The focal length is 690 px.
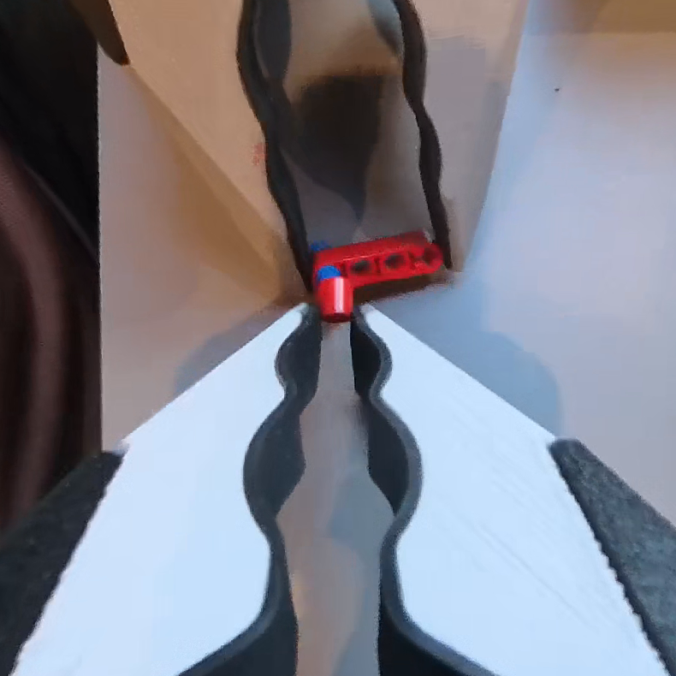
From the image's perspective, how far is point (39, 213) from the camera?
25.8 cm

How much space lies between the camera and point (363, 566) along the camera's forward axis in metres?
0.165

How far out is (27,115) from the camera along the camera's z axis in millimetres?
305

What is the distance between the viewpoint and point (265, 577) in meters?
0.075

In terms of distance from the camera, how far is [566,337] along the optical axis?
0.168 meters

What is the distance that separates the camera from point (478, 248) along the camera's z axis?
17.3 cm

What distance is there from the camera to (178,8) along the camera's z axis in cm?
12.6
